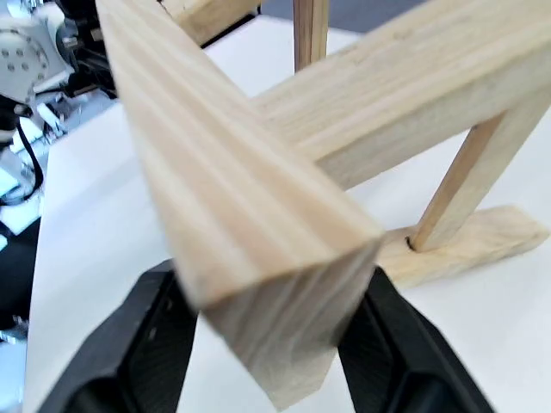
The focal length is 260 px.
So how far away from us is pixel (355, 125) in this picture (m)?
0.068 m.
Tell me the distance from the camera to pixel (320, 121). Measure in m.
0.069 m.
How far is pixel (166, 284) from me, looking through this camera (m)?
0.069 m.
Compute the depth of pixel (399, 311) in camera coordinates. Measure in m.
0.062 m.
Range to pixel (332, 148) (m)?
0.067 m.
How far is pixel (349, 303) from me, looking through this camera (m)?
0.063 m.
